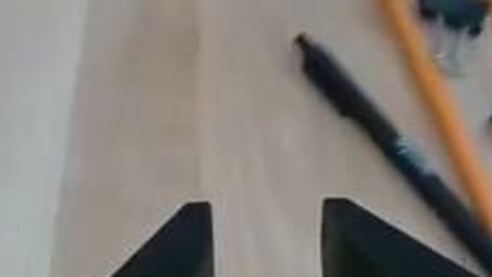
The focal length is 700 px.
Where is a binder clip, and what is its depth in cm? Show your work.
Location: (452, 7)
Opposite edges: (421, 16), (474, 40)
Apparent span = √((474 − 421)² + (40 − 16)²) = 58 px
True span ≈ 2.9 cm
Distance from the camera = focal length × true span ÷ apparent span = 700 × 2.9 ÷ 58 = 35.0 cm
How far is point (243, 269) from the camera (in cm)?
22.3
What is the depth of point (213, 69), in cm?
28.0
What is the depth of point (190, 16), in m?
0.297
